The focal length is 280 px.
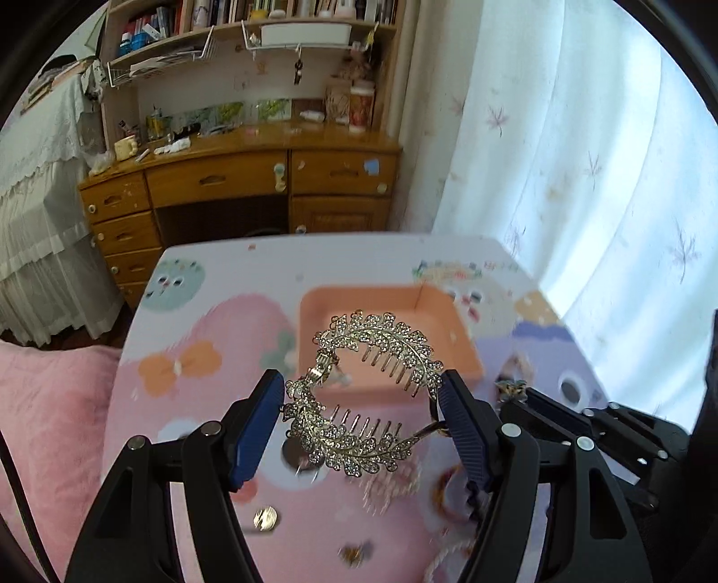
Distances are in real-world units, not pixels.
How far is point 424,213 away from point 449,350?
47.8cm

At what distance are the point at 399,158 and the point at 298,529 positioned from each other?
0.905 meters

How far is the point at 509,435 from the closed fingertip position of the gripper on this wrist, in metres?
0.078

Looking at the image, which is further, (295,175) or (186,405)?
(295,175)

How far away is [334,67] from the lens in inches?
34.67

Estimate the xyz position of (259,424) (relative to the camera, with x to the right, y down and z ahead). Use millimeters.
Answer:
(-33, 41, 84)

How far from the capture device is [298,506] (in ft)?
0.607

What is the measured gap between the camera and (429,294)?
1.086ft

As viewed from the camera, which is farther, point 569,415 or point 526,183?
point 526,183

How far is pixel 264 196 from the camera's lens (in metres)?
0.798

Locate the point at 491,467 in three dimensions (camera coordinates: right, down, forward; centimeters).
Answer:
(3.7, 4.5, 6.0)

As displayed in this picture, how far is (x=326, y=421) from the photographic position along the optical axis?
4.41 inches

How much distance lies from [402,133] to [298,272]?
2.241 feet

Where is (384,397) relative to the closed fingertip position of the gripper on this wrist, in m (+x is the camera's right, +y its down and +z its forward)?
(0.025, 0.048, 0.106)

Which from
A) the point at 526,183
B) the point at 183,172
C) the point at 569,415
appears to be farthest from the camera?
the point at 183,172

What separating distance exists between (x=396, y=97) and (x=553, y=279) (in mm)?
795

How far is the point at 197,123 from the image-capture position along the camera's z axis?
86.3 cm

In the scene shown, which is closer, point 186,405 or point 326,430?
point 326,430

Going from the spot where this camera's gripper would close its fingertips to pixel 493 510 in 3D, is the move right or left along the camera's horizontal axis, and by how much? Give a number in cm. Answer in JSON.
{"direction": "right", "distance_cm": 3.2}

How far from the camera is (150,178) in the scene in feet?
2.076

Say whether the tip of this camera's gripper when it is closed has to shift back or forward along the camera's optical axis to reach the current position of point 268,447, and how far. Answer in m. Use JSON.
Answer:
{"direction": "forward", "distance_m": 0.089}

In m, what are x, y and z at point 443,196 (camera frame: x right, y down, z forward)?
(0.193, -0.243, 0.570)

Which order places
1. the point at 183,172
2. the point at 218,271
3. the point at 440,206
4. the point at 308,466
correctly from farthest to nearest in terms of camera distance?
the point at 183,172 > the point at 440,206 > the point at 218,271 > the point at 308,466

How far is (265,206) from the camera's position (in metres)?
0.928

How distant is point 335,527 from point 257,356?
19.4cm

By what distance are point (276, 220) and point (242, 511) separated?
99.2 cm

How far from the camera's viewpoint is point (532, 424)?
0.379 feet
